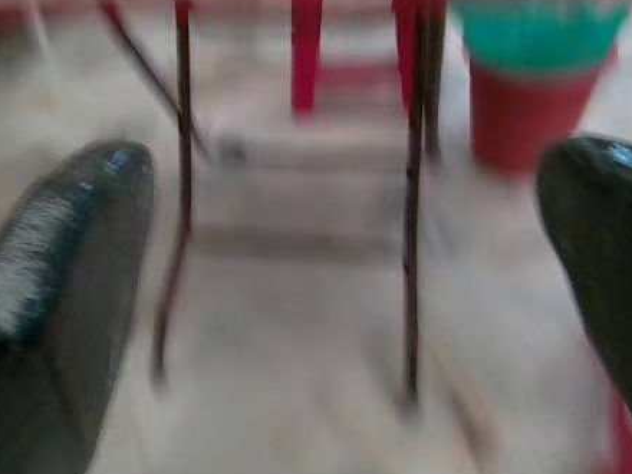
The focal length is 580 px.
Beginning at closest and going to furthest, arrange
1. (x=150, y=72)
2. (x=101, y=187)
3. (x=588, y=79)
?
(x=101, y=187) < (x=150, y=72) < (x=588, y=79)

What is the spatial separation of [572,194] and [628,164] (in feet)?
0.041

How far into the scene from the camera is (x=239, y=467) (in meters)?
0.848

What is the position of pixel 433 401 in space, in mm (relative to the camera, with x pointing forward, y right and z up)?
(917, 173, -245)

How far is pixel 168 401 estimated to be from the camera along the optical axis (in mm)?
900

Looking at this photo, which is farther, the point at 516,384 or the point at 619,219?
the point at 516,384

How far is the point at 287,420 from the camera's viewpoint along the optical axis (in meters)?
0.890

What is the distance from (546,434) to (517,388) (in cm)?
7.1

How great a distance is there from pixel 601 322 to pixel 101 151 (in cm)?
7.7

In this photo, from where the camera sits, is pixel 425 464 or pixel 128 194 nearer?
pixel 128 194

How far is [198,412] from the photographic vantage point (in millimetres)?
891

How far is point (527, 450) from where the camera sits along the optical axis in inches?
34.83

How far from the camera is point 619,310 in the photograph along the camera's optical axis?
0.278 feet

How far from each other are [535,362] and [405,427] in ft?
0.769

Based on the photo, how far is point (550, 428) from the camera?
2.965 feet

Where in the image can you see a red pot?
(536, 96)

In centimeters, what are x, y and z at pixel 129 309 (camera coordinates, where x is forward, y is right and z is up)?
(8.8, -2.9, -1.1)

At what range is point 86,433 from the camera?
7.2 cm
